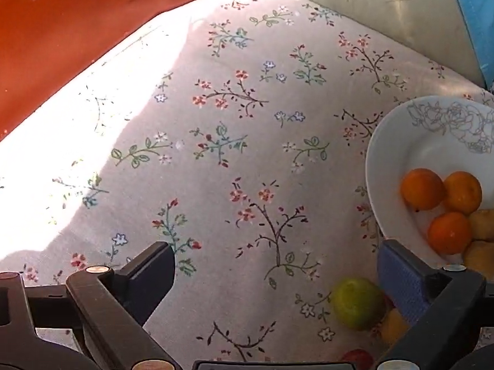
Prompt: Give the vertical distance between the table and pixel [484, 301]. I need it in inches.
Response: Relative to the table, the height of pixel [484, 301] is 6 in.

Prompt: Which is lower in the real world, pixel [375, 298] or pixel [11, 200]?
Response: The one that's lower is pixel [11, 200].

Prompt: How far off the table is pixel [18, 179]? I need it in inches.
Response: Relative to the table, the height of pixel [18, 179] is 0 in.

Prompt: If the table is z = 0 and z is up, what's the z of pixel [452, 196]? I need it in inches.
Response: Measured up from the table, pixel [452, 196] is at 1 in.

